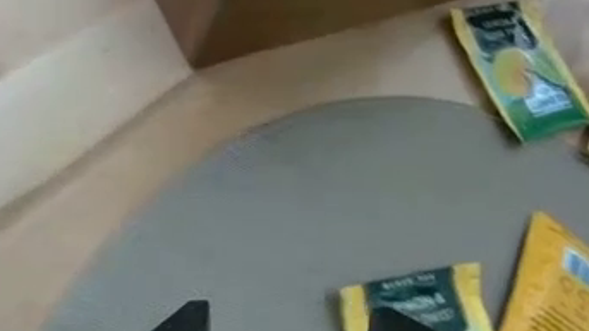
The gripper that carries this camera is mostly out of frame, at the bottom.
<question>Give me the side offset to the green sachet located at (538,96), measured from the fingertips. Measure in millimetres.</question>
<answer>132 millimetres to the right to line up with the green sachet located at (538,96).</answer>
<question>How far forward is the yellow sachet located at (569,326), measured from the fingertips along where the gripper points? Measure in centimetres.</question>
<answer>10.8 centimetres in the pointing direction.</answer>
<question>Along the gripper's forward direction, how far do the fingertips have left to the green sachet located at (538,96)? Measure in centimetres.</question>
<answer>18.1 centimetres more.</answer>
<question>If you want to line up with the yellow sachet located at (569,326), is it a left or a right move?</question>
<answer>Going by the photo, right.</answer>
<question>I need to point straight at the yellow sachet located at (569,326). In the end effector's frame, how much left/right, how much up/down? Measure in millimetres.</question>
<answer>To line the gripper up with the yellow sachet located at (569,326) in its own frame, it should move 125 millimetres to the right and 61 millimetres down.</answer>
